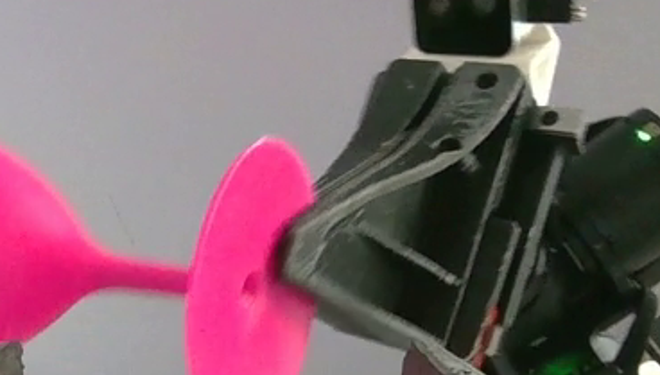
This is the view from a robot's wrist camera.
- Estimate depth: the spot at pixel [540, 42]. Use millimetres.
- About 318 mm.
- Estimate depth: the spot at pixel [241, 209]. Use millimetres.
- About 178 mm.
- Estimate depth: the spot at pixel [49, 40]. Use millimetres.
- About 654 mm.
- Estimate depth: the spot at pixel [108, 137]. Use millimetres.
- About 696 mm.
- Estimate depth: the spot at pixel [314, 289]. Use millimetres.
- About 210 mm.
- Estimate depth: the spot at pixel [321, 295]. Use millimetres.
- About 214 mm.
